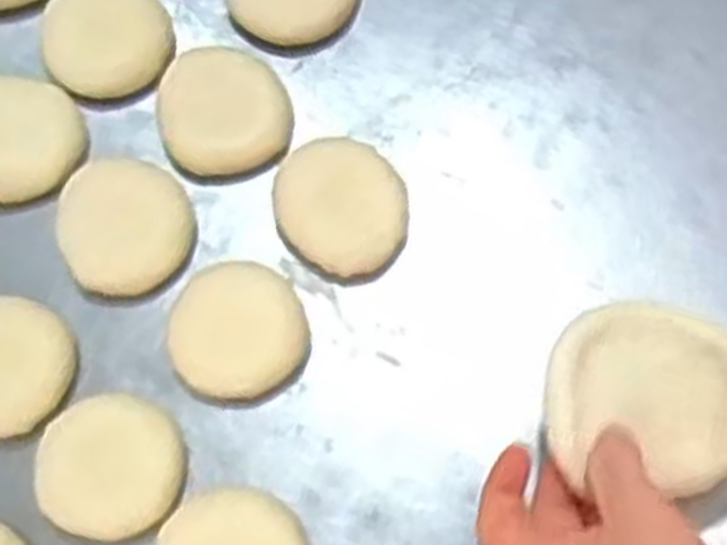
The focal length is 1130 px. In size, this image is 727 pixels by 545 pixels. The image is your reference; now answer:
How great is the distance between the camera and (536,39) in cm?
60.9

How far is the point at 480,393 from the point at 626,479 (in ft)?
0.430

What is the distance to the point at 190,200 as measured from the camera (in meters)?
0.591

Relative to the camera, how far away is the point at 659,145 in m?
0.587

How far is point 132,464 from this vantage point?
0.541 metres

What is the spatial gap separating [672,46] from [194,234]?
27.5cm

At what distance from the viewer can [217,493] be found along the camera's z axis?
550 millimetres

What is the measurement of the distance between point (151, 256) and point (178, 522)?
0.132m

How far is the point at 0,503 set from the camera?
558mm

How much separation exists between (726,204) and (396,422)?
0.668ft

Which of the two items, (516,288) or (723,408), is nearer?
(723,408)

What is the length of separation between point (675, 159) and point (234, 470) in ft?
0.901

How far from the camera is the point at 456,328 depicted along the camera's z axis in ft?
1.882

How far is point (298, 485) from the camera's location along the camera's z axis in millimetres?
554

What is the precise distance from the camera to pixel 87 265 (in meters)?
0.577

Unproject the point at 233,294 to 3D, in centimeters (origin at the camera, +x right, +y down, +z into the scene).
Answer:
(-6.4, 1.0, 56.0)

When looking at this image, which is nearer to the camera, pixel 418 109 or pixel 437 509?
pixel 437 509

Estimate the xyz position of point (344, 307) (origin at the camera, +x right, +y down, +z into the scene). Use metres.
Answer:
(-0.009, 0.017, 0.574)

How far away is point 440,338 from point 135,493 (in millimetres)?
164

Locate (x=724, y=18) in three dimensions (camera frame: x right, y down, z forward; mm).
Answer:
(197, -139, 605)
